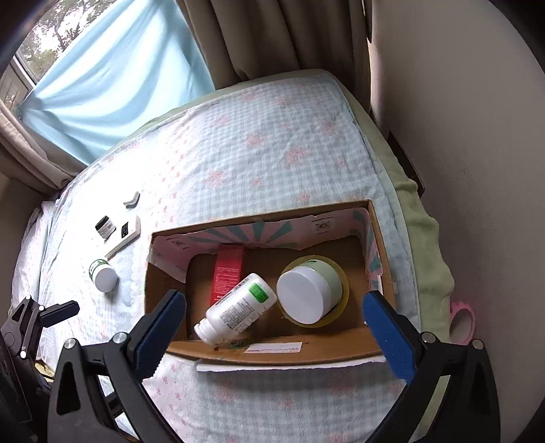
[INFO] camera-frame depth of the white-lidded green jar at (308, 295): 21.8 centimeters
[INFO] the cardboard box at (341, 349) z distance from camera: 18.7 centimeters
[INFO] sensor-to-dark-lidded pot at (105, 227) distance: 43.0 centimeters
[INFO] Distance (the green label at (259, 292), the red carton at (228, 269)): 7.6 centimeters
